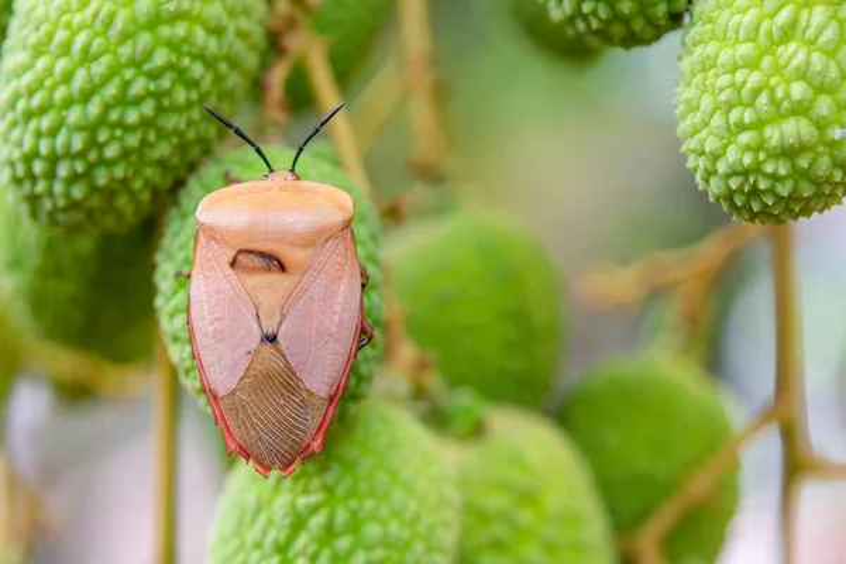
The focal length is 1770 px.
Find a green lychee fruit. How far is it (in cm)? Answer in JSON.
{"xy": [185, 244], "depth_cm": 15.9}
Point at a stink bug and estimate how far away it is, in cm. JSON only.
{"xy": [275, 309], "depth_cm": 14.9}
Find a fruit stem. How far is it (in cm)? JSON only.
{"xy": [330, 102], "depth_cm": 17.6}
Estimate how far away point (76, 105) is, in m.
0.16
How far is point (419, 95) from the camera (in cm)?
22.1
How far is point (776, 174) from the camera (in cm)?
14.0
